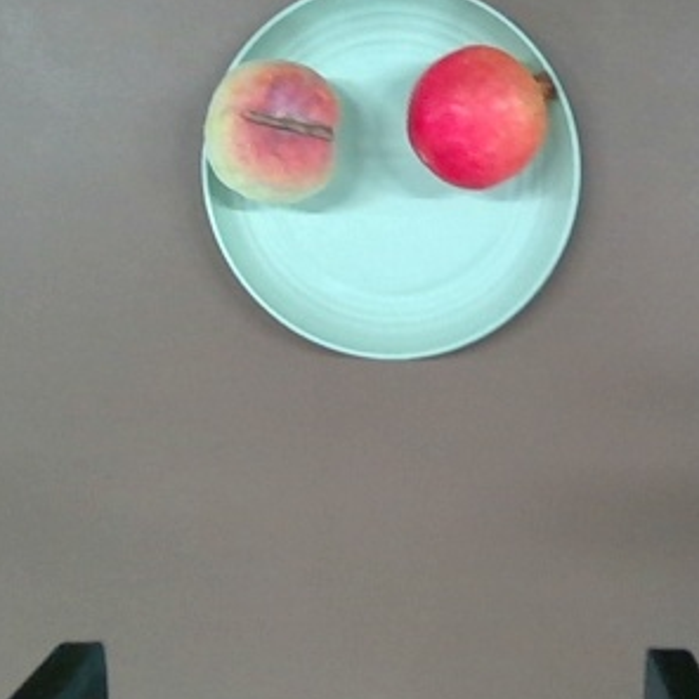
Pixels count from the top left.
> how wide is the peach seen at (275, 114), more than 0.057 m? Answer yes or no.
yes
